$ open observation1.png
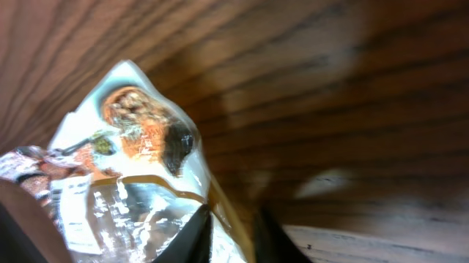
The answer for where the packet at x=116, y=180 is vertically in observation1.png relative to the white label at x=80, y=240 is up.
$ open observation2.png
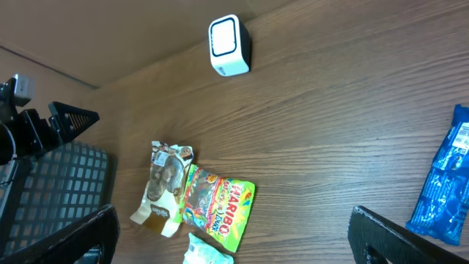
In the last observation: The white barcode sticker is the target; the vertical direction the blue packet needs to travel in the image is up.
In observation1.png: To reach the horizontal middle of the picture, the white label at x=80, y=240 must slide right.
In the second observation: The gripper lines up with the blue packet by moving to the right.
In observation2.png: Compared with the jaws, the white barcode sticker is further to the right in the image.
